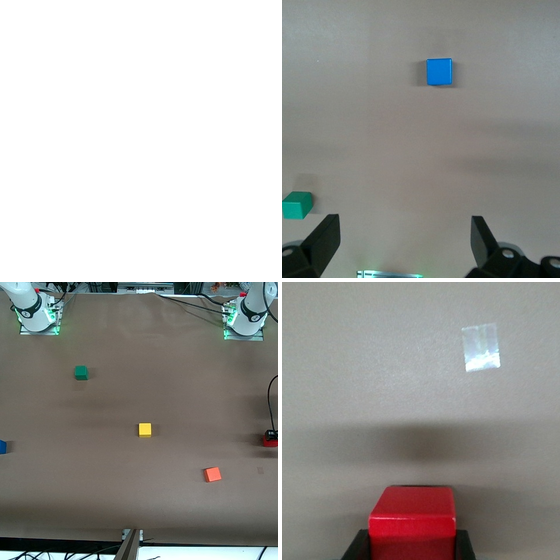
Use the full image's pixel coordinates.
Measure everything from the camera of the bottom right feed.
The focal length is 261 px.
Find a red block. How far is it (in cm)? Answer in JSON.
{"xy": [411, 547], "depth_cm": 14.6}
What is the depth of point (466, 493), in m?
0.199
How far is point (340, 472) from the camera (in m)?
0.197
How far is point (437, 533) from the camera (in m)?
0.145
